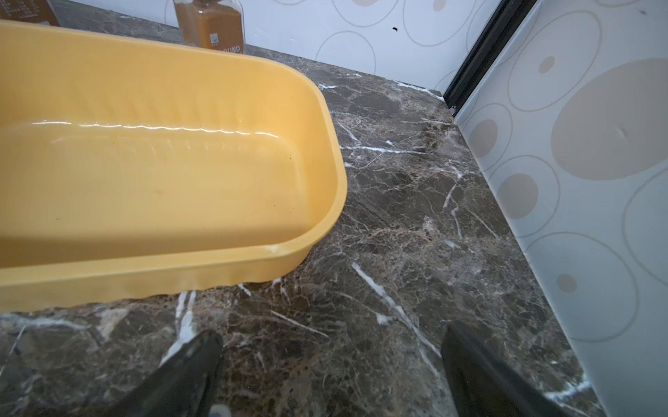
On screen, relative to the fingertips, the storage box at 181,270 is higher.
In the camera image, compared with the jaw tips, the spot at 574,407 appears lower.
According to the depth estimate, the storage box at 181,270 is 96 mm from the camera.
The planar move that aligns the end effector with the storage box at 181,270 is 63 mm left and 23 mm up.
